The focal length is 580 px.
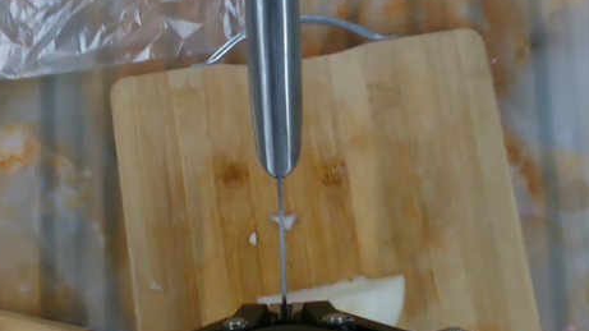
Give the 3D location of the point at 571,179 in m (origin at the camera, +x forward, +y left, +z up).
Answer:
(0.373, -0.178, -0.009)

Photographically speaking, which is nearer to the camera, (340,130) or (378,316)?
(378,316)

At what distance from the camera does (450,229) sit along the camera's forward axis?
35.3cm

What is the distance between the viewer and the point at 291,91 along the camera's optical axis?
0.506 ft

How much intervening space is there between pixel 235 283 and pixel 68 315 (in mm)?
110

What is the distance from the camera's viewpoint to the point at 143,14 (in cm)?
36.5

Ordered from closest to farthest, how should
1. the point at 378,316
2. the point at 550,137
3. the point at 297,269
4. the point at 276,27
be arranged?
the point at 276,27 → the point at 378,316 → the point at 297,269 → the point at 550,137

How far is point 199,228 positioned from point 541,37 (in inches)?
9.95

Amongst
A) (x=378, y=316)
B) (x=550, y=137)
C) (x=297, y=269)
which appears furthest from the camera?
(x=550, y=137)

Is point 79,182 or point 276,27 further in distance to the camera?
point 79,182

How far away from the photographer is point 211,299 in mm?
349

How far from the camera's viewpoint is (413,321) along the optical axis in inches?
13.70

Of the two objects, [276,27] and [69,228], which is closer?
[276,27]

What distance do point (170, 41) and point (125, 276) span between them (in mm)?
153

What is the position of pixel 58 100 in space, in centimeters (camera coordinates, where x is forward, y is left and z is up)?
(37.6, 15.4, 4.2)

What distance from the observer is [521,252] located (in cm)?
35.2

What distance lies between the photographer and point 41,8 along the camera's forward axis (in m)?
0.37

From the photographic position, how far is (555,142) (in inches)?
14.76

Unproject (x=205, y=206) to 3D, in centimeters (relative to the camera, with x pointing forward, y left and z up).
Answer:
(35.4, 5.5, -2.5)

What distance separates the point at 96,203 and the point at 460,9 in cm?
26.9

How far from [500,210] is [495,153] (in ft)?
0.11

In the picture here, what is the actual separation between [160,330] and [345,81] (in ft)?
0.62

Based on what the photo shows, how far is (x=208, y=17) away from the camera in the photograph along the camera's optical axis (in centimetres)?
37.5
